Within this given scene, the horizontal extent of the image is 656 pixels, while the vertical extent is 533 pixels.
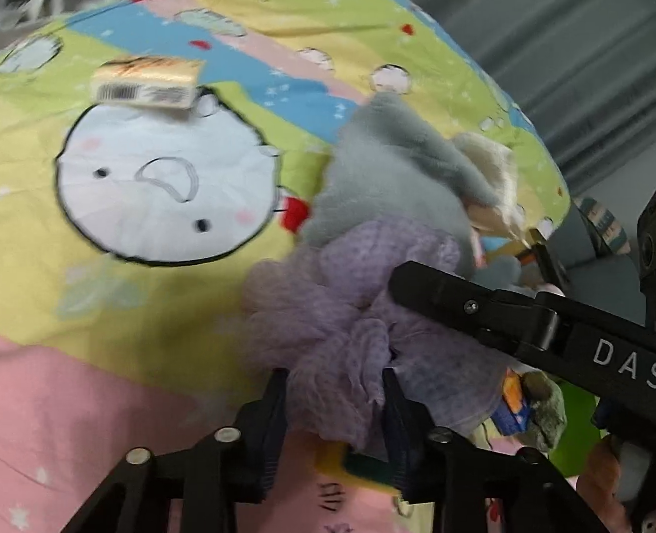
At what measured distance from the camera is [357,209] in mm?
151

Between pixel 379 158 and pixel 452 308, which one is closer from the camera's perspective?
pixel 452 308

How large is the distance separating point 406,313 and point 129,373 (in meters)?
0.107

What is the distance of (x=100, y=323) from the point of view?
0.091 metres

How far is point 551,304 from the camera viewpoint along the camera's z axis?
7.0cm

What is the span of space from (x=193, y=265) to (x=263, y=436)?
86 mm

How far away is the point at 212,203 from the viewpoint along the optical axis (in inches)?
6.09

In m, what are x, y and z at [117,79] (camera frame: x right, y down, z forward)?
(-0.120, -0.112, 0.122)

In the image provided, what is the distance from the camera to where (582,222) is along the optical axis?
2.669ft

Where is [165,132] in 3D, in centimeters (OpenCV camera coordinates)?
(-9.8, -8.4, 15.6)

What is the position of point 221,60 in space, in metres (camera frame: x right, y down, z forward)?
(-0.102, -0.201, 0.236)

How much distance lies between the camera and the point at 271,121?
0.228 meters

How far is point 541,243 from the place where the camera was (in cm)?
26.6

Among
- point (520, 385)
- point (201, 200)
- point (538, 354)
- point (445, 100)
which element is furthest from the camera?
point (445, 100)

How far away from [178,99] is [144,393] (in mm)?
161

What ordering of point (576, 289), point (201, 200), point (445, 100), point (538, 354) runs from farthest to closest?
point (576, 289) > point (445, 100) > point (201, 200) > point (538, 354)

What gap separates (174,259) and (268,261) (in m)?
0.045

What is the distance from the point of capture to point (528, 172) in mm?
563

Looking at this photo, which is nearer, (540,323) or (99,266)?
(540,323)

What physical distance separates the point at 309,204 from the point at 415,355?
0.126m

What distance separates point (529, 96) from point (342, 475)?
1.241m

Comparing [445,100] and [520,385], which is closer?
[520,385]

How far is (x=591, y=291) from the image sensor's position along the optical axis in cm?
69.3
